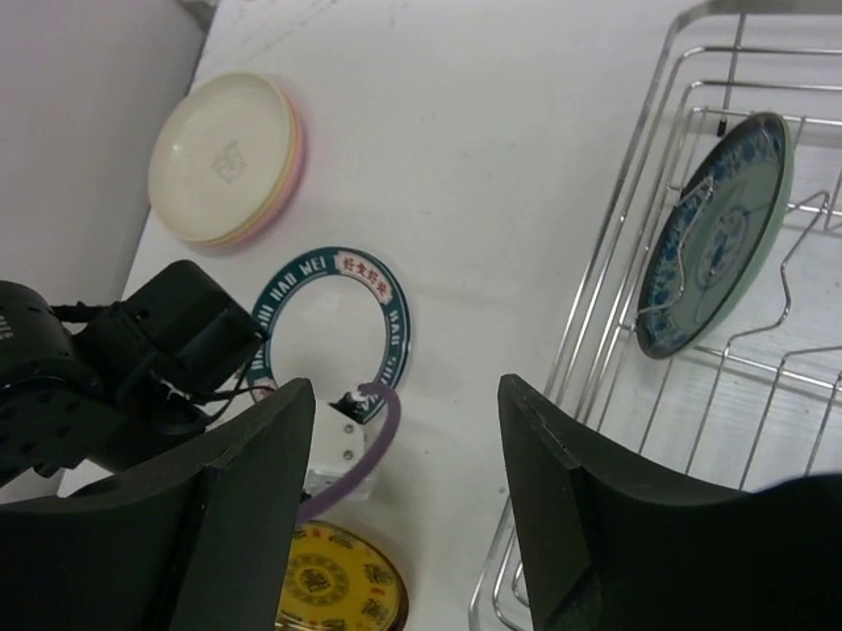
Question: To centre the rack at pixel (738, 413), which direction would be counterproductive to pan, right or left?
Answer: Left

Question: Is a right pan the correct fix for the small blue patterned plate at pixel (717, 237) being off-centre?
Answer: Yes

